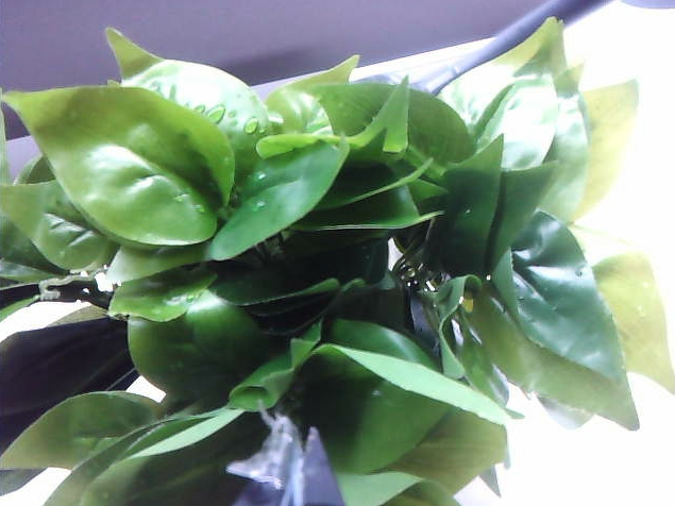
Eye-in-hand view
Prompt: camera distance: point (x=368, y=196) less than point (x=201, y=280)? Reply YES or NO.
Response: YES

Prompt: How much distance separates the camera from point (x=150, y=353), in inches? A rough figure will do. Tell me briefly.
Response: The camera is 7 inches from point (x=150, y=353).

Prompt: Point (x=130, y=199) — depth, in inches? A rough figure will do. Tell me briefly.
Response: Approximately 6 inches.

